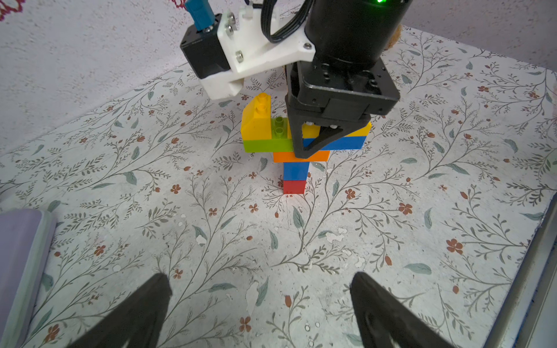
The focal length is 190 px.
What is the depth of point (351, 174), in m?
0.303
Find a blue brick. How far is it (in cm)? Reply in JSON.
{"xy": [296, 169], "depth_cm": 24.4}
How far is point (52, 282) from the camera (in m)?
0.259
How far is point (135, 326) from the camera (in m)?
0.075
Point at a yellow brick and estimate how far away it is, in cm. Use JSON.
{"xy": [256, 115], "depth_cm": 17.5}
